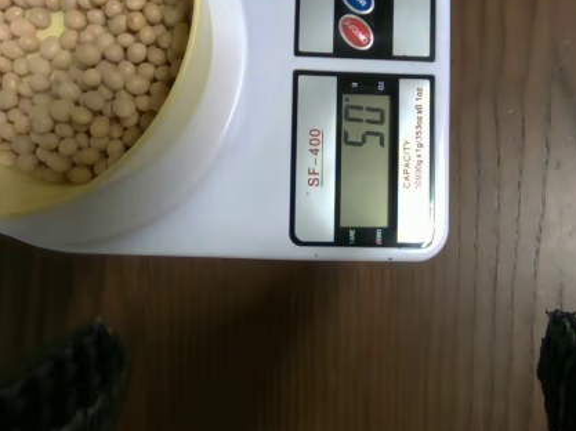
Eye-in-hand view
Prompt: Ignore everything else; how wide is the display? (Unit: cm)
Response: roughly 1.8 centimetres

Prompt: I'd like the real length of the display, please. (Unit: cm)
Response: Approximately 5.1 centimetres.

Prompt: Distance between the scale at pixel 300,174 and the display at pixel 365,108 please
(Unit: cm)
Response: Best guess: 3.6 centimetres.

